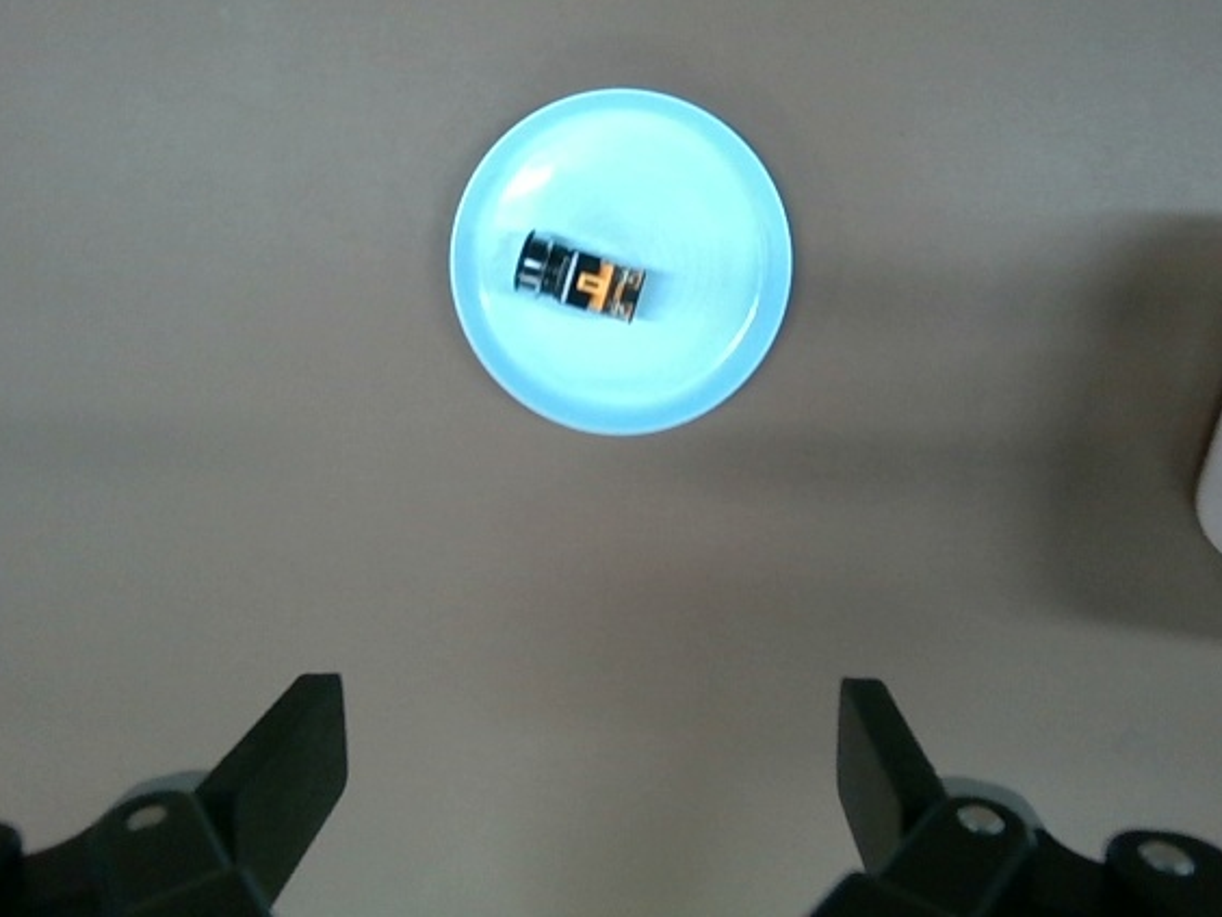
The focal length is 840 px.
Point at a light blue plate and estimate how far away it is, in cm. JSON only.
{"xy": [625, 174], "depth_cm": 45.7}
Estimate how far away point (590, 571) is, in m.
0.517
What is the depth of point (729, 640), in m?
0.530
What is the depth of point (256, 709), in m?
0.535
